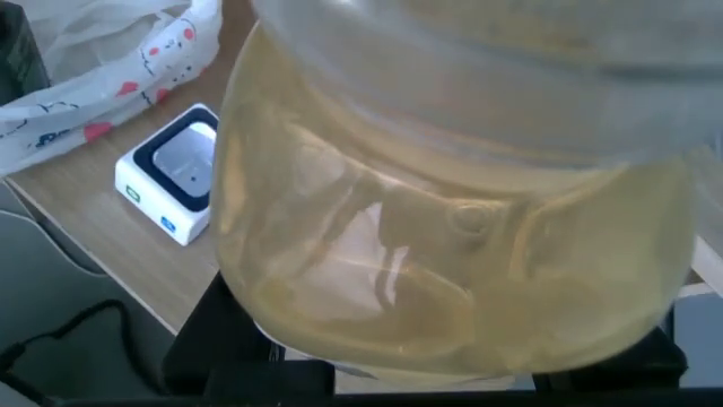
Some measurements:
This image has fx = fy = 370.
Question: Find the depth of the surface at (125, 224). Measure in millimetres.
Answer: 380 millimetres

Question: I'd like to know the distance between the surface at (104, 386) and the surface at (179, 197). Measure in millimetres.
Answer: 788 millimetres

Question: How far is the surface at (62, 20) from me, looking through this camera? Measure in millimetres.
Answer: 403 millimetres

Question: Is the surface at (136, 137) in excess of 800 millimetres from the lens? (yes/no)
Answer: no

Question: Say which is nearer to the lens: the surface at (104, 386) or the surface at (179, 197).
Answer: the surface at (179, 197)

Question: What's the camera depth reading for the surface at (150, 187)? Measure in millimetres.
Answer: 358 millimetres

Question: Depth estimate for the surface at (49, 313), please. Measure in millimetres.
Answer: 876 millimetres

